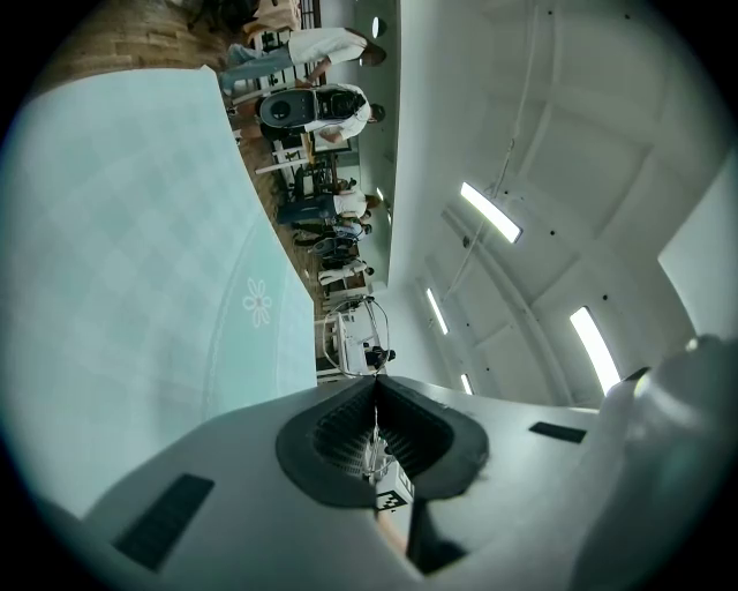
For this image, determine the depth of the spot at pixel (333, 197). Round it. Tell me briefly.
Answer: Depth: 2.3 m.
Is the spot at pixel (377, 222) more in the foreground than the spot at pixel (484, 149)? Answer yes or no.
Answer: no
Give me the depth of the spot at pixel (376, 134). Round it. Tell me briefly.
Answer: About 4.4 m from the camera.
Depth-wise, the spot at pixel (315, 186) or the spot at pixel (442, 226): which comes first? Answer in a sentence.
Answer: It's the spot at pixel (315, 186).
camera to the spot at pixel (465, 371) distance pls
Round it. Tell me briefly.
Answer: Somewhere near 3.5 m.
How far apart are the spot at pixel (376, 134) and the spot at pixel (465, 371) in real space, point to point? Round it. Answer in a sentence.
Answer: I'd say 7.1 m.
